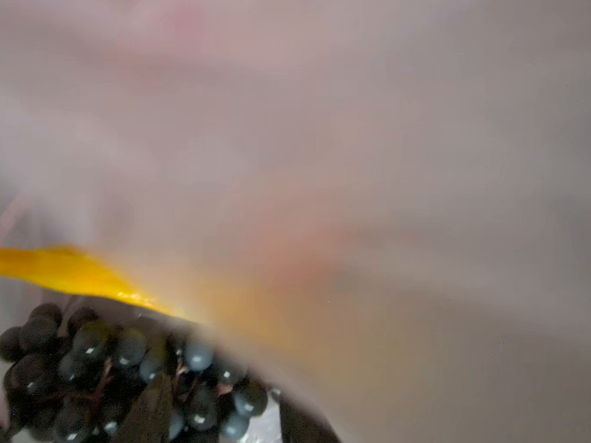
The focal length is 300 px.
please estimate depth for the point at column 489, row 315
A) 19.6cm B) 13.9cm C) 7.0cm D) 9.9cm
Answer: A
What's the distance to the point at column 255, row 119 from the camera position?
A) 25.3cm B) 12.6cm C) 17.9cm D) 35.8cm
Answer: C
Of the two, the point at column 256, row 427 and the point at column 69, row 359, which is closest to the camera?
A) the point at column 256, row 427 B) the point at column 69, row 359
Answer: B
